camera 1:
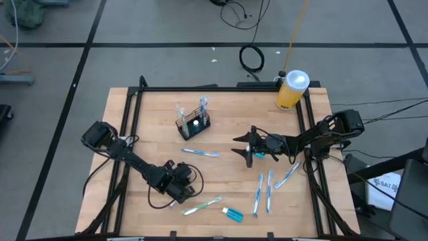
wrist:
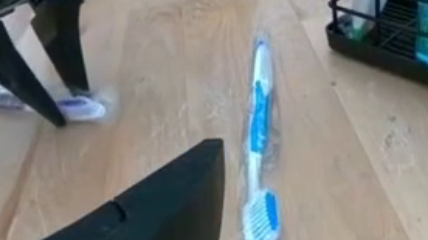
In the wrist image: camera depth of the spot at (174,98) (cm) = 33.9
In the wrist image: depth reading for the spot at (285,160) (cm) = 27.2
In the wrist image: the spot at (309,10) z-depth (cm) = 40.3
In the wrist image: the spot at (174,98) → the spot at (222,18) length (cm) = 11.3
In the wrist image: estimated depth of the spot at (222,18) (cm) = 42.0
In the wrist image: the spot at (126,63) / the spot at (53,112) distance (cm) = 7.8
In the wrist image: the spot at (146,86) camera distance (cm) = 35.7
